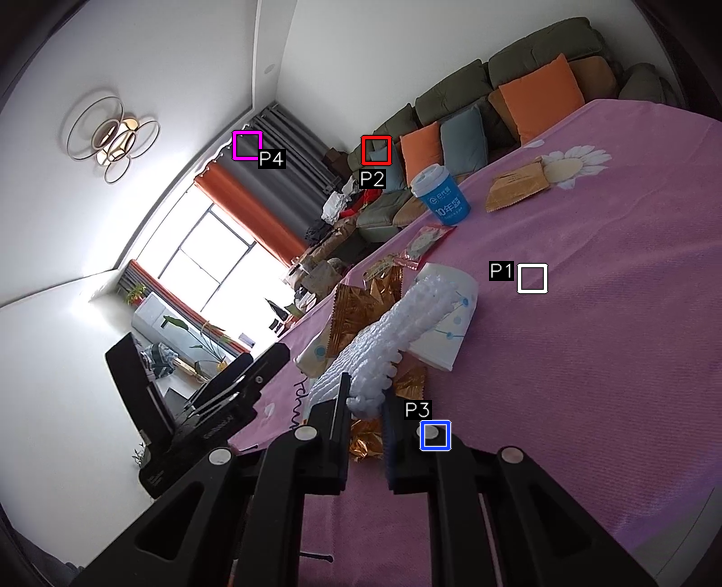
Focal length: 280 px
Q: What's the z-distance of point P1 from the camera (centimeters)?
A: 19
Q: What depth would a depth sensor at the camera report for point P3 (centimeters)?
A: 7
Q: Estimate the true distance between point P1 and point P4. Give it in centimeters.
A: 418
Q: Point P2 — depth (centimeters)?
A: 211
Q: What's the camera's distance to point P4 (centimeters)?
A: 315
